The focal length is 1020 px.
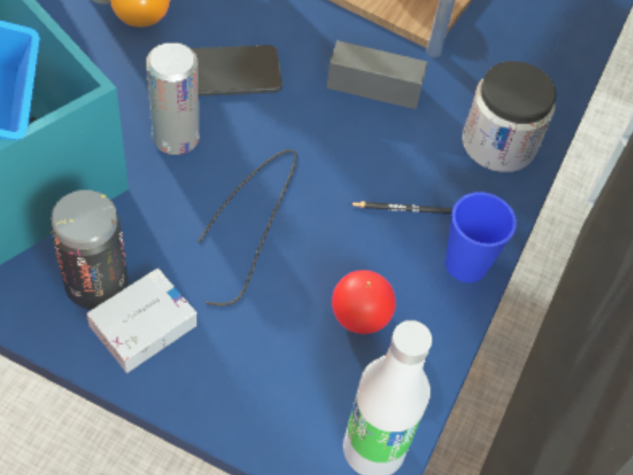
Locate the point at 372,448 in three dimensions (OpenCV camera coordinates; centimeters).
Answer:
(5.0, 18.7, 91.5)

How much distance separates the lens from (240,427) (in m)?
0.99

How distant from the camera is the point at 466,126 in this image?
1.18 metres

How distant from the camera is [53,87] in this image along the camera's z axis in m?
1.11

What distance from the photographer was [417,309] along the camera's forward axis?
107.6 centimetres

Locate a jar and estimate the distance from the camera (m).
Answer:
(509, 116), 1.102 m

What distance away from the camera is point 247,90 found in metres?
1.21

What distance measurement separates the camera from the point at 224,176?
3.767 feet

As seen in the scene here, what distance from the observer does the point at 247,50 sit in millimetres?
1242

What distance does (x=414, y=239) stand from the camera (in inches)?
44.23
